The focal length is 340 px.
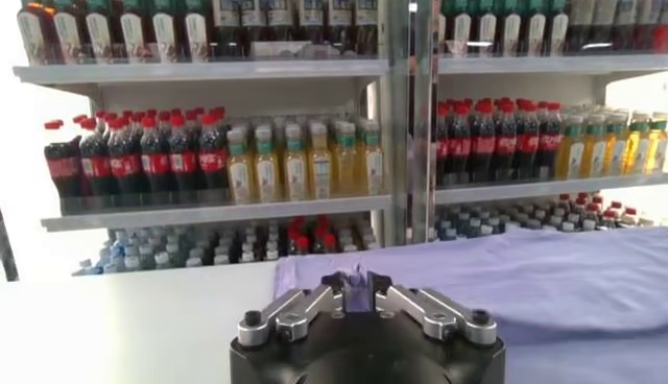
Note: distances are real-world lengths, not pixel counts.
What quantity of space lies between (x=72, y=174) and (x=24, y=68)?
0.260 m

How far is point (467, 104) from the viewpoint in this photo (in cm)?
104.6

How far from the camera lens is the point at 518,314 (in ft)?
1.002

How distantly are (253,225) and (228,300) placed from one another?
2.786 ft

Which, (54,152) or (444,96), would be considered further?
(444,96)

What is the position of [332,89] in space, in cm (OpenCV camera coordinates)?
(-1.7, -37.6, 121.8)

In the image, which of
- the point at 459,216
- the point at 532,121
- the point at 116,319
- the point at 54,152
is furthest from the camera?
the point at 459,216

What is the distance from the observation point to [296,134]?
921 millimetres

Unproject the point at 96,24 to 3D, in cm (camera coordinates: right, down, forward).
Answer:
(-56.8, -40.2, 79.9)

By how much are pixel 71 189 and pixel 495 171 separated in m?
1.167

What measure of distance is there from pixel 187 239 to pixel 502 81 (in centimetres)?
127.3

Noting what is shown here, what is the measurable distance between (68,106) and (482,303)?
4.791 ft

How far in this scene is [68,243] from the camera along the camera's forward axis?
1109 mm

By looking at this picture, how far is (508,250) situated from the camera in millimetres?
421

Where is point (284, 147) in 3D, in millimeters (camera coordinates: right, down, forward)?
(-145, -130, 942)

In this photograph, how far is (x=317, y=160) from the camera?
0.930m

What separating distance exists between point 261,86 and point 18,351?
103.1cm

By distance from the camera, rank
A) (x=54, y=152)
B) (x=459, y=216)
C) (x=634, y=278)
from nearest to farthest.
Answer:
(x=634, y=278) → (x=54, y=152) → (x=459, y=216)

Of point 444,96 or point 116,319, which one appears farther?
point 444,96

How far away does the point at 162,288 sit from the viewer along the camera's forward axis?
36.1 centimetres

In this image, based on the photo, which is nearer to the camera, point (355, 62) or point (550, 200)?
point (355, 62)

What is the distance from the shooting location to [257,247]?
1.045m

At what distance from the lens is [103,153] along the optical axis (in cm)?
85.0
